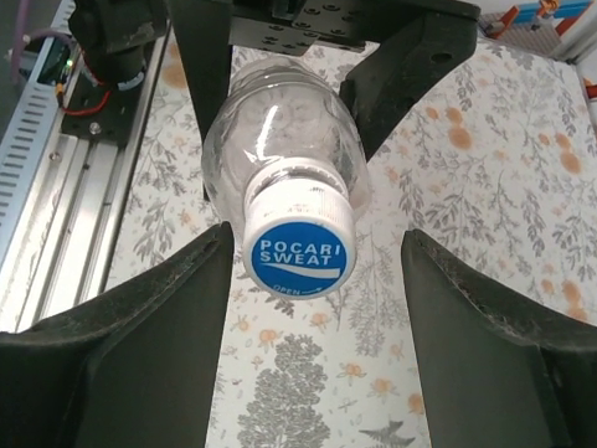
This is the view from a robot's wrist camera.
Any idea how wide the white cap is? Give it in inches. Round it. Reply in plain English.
That'd be about 1 in.
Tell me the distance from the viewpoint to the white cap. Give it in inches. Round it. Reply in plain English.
5 in, roughly.
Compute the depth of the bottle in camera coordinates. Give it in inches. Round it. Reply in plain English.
Somewhere near 5 in.
